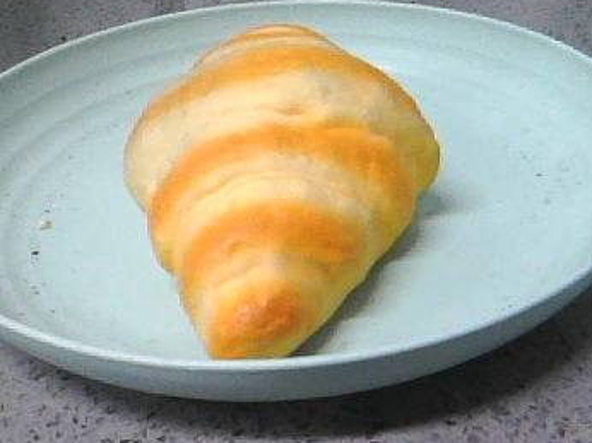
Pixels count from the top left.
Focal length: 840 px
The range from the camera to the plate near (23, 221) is 25 cm.
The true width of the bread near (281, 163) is 7 cm.
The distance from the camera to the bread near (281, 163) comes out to 20 cm.
